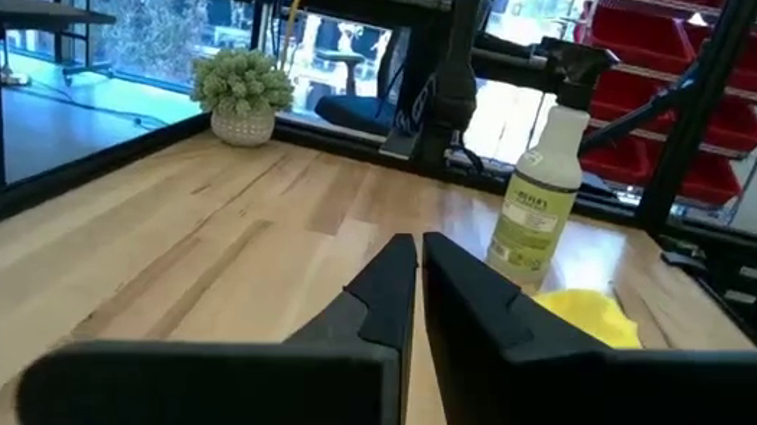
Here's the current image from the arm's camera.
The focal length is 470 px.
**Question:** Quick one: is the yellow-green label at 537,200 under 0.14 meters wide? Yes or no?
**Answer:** Yes.

